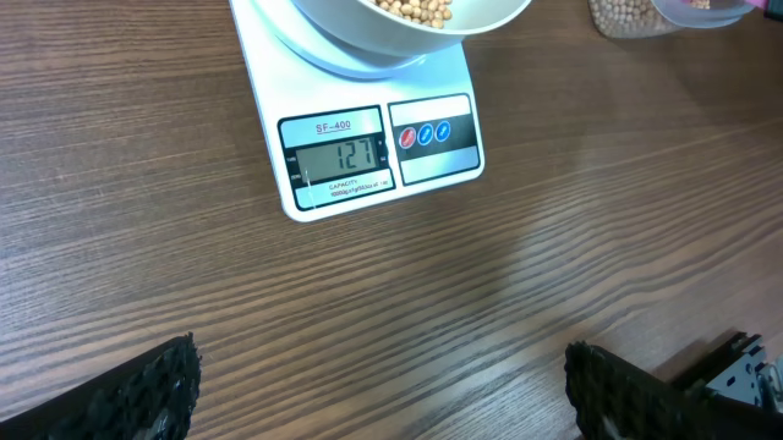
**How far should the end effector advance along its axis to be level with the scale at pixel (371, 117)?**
185 mm more.

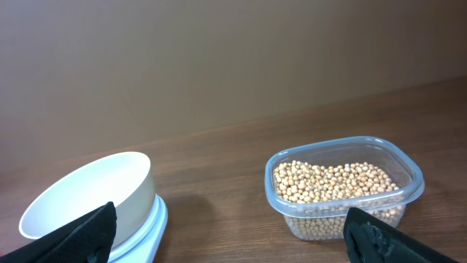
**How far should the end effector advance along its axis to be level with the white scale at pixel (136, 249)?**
139 mm more.

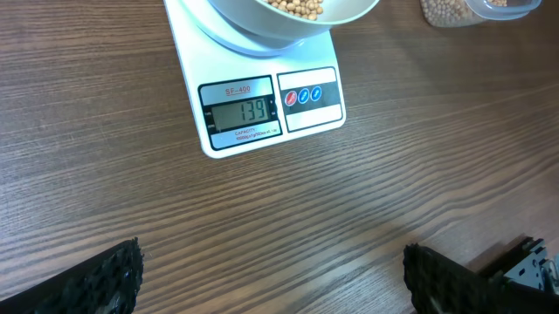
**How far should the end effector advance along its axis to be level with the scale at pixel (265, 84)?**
185 mm more.

